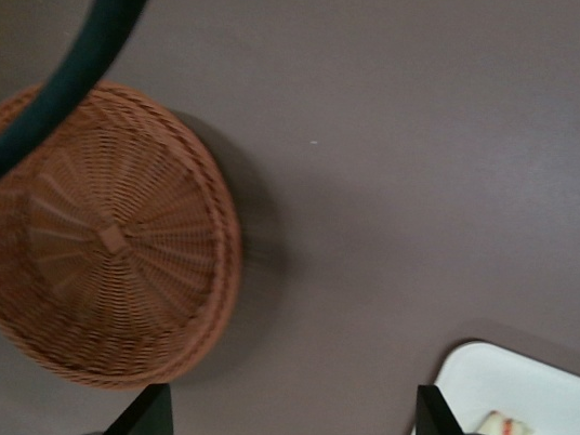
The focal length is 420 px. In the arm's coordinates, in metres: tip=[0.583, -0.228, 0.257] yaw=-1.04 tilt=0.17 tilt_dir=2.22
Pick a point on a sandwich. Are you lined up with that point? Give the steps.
Sandwich: pixel (510, 432)
Spot straight below the gripper: (357, 262)
Offset right in the image ≈ 0.149 m
Offset up in the image ≈ -0.164 m
Image right, in the arm's axes = (cos(yaw), sin(yaw)) = (cos(-1.04), sin(-1.04)) = (0.506, -0.862)
Image up, in the arm's axes = (-sin(yaw), cos(yaw)) = (0.862, 0.506)
Move = offset right · image right + offset up · image up = 0.149 · (0.506, -0.862) + (-0.164) · (0.862, 0.506) = (-0.066, -0.211) m
New position = tip + move = (0.583, -0.228) + (-0.066, -0.211) = (0.517, -0.439) m
Length of the move = √((-0.066)² + (-0.211)²) = 0.221 m
Lined up (within 0.02 m)? 0.221 ≥ 0.02, so no
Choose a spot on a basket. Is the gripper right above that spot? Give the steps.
Basket: pixel (109, 240)
Spot straight below the gripper: (357, 262)
Offset right in the image ≈ -0.250 m
Offset up in the image ≈ 0.021 m
Image right, in the arm's axes = (cos(yaw), sin(yaw)) = (cos(-1.04), sin(-1.04)) = (0.506, -0.862)
Image up, in the arm's axes = (-sin(yaw), cos(yaw)) = (0.862, 0.506)
Move = offset right · image right + offset up · image up = -0.250 · (0.506, -0.862) + 0.021 · (0.862, 0.506) = (-0.108, 0.226) m
New position = tip + move = (0.583, -0.228) + (-0.108, 0.226) = (0.475, -0.002) m
Length of the move = √((-0.108)² + 0.226²) = 0.250 m
Lined up (within 0.02 m)? 0.250 ≥ 0.02, so no
